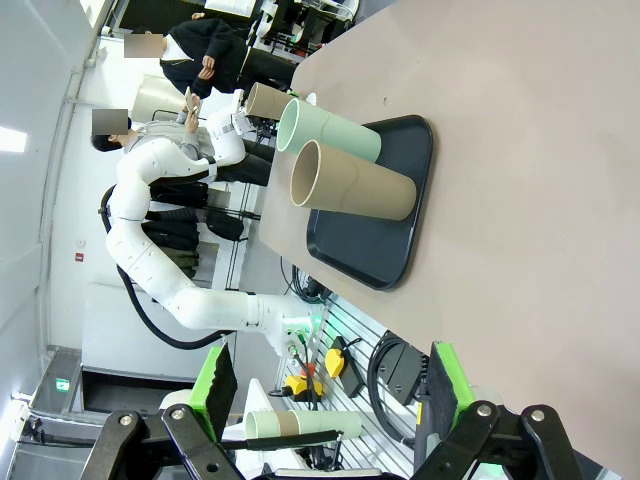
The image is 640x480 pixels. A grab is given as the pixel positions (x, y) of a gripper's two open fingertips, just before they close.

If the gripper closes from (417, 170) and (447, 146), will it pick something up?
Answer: No

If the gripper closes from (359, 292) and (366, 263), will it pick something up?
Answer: Yes

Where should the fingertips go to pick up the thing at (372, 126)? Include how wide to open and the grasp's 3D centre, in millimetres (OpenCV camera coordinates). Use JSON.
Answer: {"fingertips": [[405, 140], [416, 103]], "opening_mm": 60, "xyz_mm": [136, -198, 516]}

